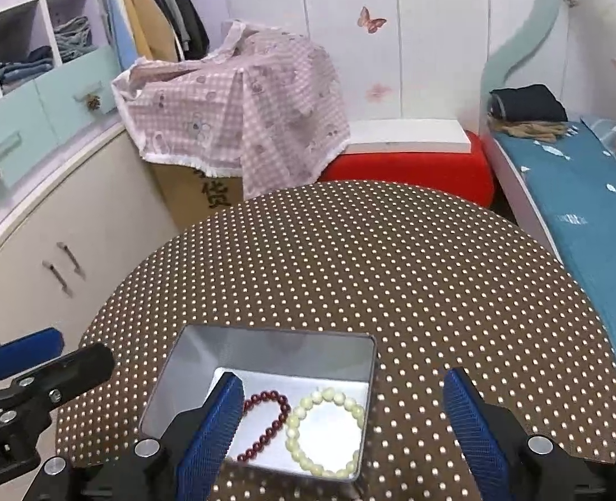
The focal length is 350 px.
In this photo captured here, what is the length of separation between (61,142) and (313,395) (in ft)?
3.481

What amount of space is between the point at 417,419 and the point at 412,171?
4.059 ft

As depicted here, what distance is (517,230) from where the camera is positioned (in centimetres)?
35.8

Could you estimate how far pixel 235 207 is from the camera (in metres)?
0.504

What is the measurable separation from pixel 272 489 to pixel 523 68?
175.0 cm

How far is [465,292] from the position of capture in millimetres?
308

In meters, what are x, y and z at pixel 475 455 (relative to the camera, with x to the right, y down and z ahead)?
(0.046, 0.056, 0.076)

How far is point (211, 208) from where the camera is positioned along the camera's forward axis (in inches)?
46.77

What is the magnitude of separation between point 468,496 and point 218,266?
35.0cm

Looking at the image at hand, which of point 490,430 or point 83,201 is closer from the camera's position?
point 490,430

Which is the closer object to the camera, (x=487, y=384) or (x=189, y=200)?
(x=487, y=384)

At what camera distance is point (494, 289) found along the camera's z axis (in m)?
0.303

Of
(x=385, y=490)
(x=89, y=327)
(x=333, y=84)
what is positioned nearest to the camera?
(x=385, y=490)

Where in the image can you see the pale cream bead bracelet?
(325, 433)

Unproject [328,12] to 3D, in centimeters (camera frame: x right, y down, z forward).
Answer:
(6.1, -107.2, 128.4)

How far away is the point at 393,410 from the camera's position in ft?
0.770

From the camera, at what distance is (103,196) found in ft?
3.014

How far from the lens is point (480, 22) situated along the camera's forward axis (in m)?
1.155
